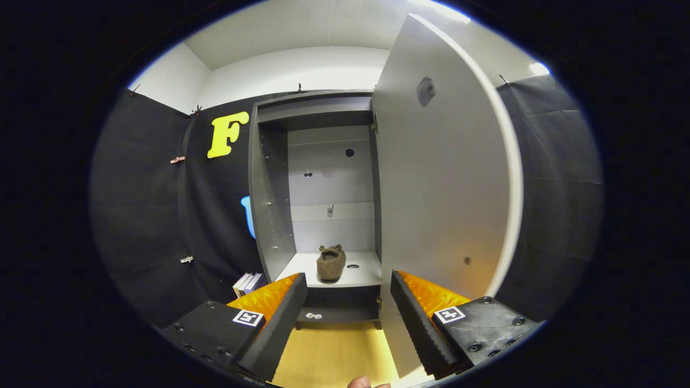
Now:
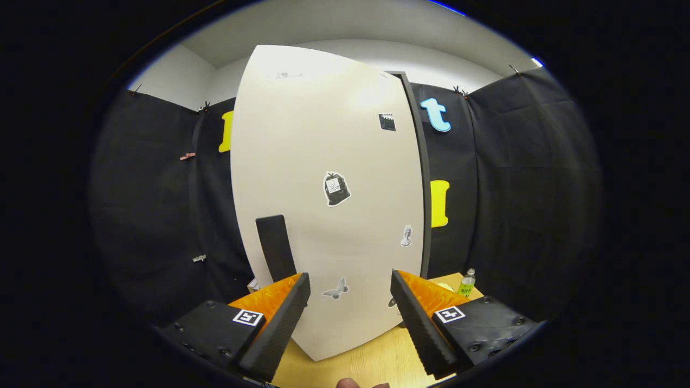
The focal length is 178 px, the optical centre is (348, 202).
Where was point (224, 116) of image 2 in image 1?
[214, 121]
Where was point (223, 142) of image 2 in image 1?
[212, 148]
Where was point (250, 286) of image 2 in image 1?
[235, 287]
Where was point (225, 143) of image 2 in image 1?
[215, 149]
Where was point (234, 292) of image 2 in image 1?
[220, 292]
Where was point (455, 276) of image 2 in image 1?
hidden
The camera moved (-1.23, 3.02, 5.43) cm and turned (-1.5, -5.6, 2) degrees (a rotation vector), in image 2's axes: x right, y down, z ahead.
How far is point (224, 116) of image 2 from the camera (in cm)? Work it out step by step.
Match in image 1: (214, 121)
Lens distortion: too large to triangulate
Depth by eye ~ 74.4 cm
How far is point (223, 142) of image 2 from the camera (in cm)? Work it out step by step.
Match in image 1: (212, 148)
Lens distortion: too large to triangulate
Depth by eye ~ 75.7 cm
